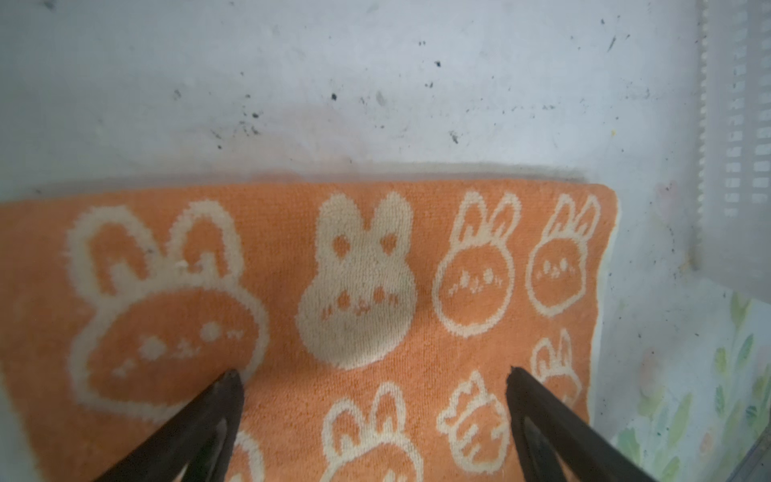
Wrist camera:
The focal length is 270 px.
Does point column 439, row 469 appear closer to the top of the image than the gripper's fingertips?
no
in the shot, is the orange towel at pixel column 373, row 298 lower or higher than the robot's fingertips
higher
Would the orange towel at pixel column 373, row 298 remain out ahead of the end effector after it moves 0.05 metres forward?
no
